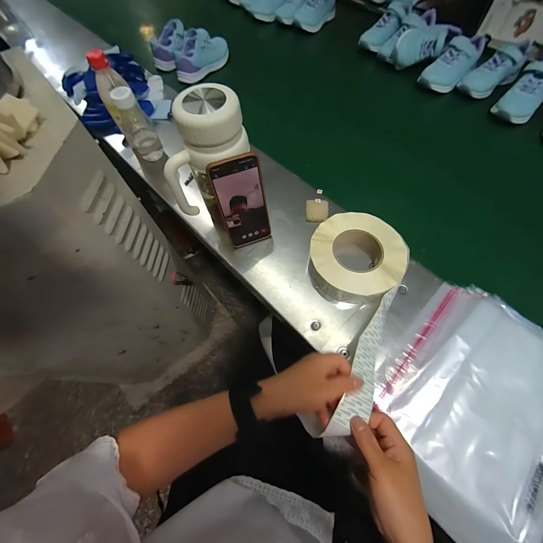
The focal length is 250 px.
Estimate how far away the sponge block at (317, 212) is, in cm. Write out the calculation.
Edges: (317, 199), (317, 222)
Actual size across the view ~ 4.6 cm
Size in pixels = 222 - 199 = 23 px
Depth = focal length * actual size / size in pixels = 250 * 4.6 / 23 = 50.0 cm
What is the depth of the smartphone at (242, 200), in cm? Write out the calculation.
Edges: (230, 157), (258, 241)
Actual size across the view ~ 14.4 cm
Size in pixels = sqrt((258 - 230)**2 + (241 - 157)**2) = 89 px
Depth = focal length * actual size / size in pixels = 250 * 14.4 / 89 = 40.4 cm
